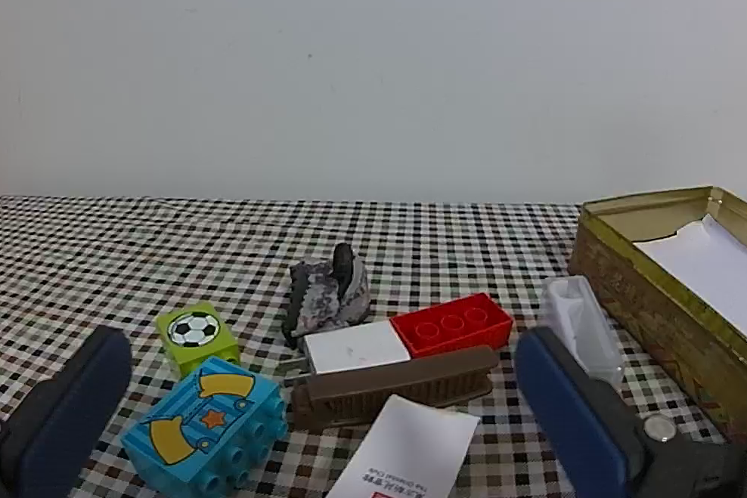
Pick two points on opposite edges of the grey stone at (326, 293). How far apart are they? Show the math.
Real size ~ 5.3 cm
Opposite edges: (284, 314), (366, 274)
Apparent size = sqrt((366 - 284)**2 + (314 - 274)**2) = 91 px
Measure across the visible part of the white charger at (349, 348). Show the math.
Real size ~ 4.7 cm
Opposite edges: (308, 357), (400, 339)
Apparent size = sqrt((400 - 308)**2 + (357 - 339)**2) = 94 px
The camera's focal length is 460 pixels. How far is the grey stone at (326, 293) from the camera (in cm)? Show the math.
Depth = focal length * real size / apparent size = 460 * 5.3 / 91 = 26.8 cm
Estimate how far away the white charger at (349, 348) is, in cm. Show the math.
Depth = focal length * real size / apparent size = 460 * 4.7 / 94 = 23.0 cm
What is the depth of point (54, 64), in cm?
44.0
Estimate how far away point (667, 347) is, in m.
0.202
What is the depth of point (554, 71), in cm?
39.2
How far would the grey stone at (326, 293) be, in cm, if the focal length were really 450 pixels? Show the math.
Depth = focal length * real size / apparent size = 450 * 5.3 / 91 = 26.2 cm
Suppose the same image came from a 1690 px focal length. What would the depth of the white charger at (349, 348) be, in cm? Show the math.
Depth = focal length * real size / apparent size = 1690 * 4.7 / 94 = 84.5 cm
